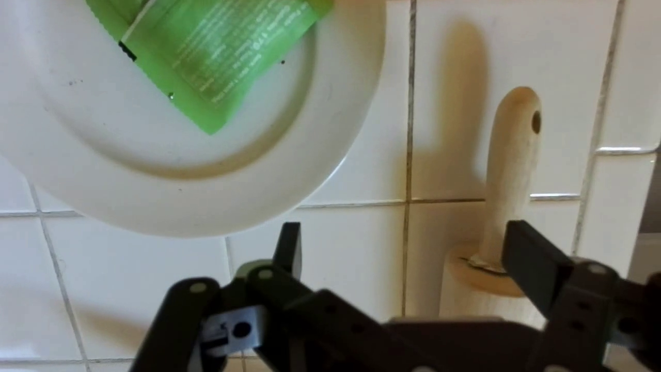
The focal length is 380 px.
If this photo were printed and then turned round through a half circle, which side would the rolling pin be on, left or right?
Answer:
left
Would the rolling pin be on the right or left hand side of a person looking over the camera's shoulder?
Answer:
right
